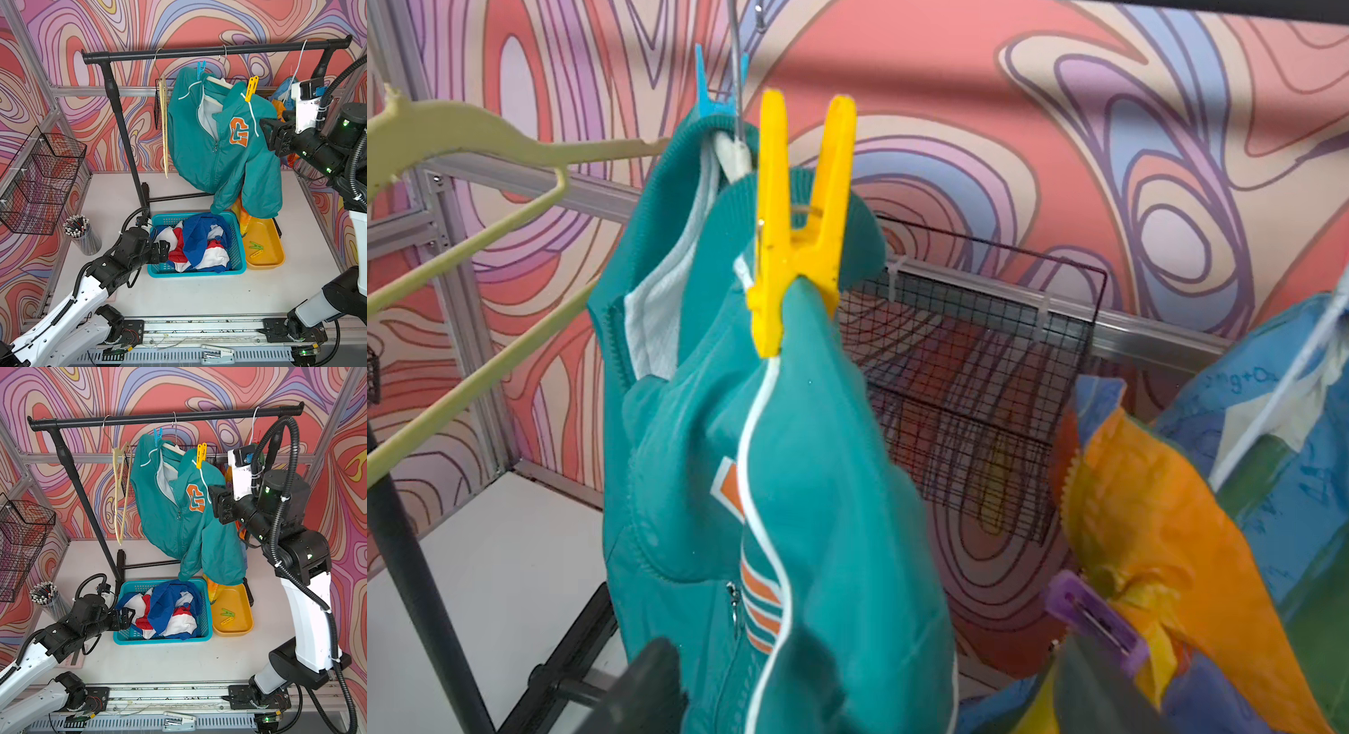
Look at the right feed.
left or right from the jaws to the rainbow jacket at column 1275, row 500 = right
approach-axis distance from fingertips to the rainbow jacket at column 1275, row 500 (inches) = 5.5
